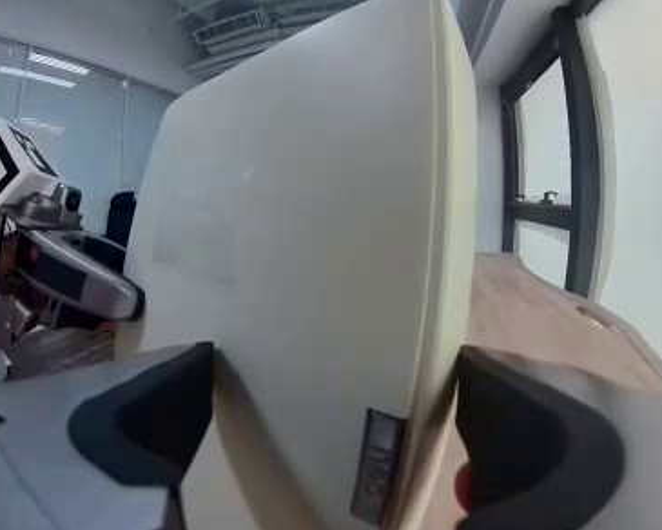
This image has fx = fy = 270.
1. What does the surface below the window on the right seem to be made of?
Wood or a wood-look material
2. distance camera the surface at (249,274)
91 mm
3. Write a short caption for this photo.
Gripper fingers around an off-white boxy object indoors
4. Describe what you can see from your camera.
A large off-white, box-like object with rounded corners and a small grey label fills the middle of the view, between two dark-tipped gripper fingers. On the left there is some grey and black robotic-looking equipment in front of glass panels. On the right, a dark-framed window stands beside a light brown surface.
